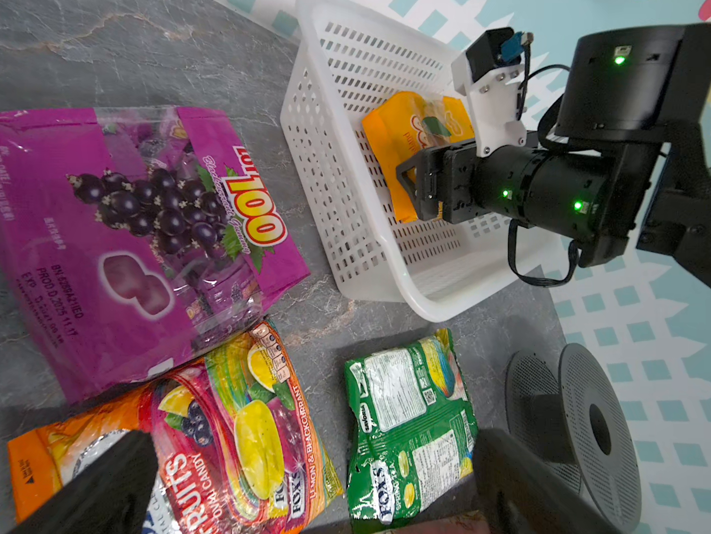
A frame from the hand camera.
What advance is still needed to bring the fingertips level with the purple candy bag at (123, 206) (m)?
approximately 0.111 meters
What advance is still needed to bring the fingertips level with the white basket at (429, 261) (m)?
approximately 0.314 meters
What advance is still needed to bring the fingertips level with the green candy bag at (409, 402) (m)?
approximately 0.156 meters
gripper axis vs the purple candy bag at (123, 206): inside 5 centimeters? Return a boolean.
false
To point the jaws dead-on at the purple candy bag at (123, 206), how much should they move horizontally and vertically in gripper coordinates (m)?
left: 0.100 meters, then up: 0.031 meters
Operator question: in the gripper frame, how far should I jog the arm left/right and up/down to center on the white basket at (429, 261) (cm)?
right: 15.1 centimeters, then down: 10.2 centimeters
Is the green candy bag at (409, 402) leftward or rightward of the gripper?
right
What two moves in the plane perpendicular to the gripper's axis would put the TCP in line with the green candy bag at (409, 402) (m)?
right: 0.091 meters, then down: 0.158 meters
